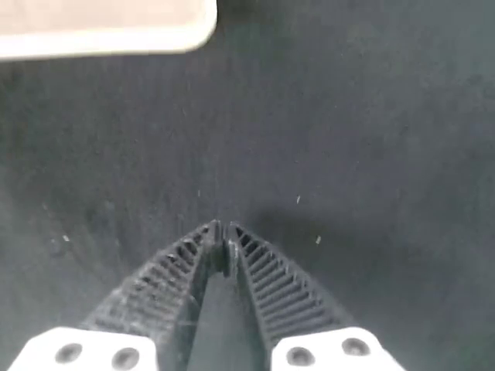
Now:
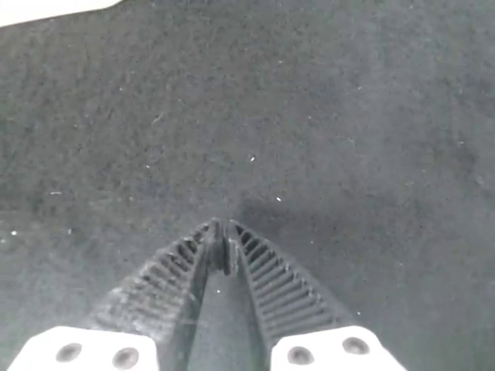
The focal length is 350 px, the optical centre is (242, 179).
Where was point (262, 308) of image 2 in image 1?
moved
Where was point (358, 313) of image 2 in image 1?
hidden
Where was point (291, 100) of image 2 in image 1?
[337, 144]
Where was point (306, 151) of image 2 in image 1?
[346, 194]
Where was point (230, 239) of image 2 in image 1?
moved
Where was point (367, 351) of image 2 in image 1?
on the gripper
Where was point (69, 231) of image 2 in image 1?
[115, 239]
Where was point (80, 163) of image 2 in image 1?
[135, 177]
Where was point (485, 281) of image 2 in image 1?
out of view
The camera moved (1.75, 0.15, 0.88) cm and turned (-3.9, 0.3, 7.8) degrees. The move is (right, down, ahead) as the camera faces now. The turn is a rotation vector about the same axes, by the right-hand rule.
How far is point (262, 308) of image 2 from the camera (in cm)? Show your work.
Same point in image 1: it moved, so can't triangulate
Estimated depth ≈ 8.9 cm
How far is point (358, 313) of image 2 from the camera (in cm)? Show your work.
Same point in image 1: hidden, so can't triangulate
Estimated depth ≈ 13.8 cm
